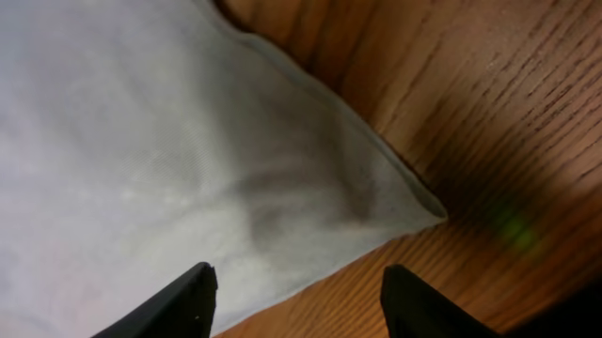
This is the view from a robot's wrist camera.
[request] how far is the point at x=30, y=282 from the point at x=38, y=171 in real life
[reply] 8.4 cm.
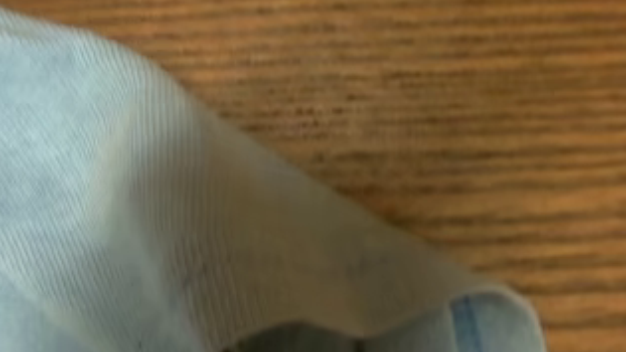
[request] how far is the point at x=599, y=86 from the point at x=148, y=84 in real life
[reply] 7.4 cm.
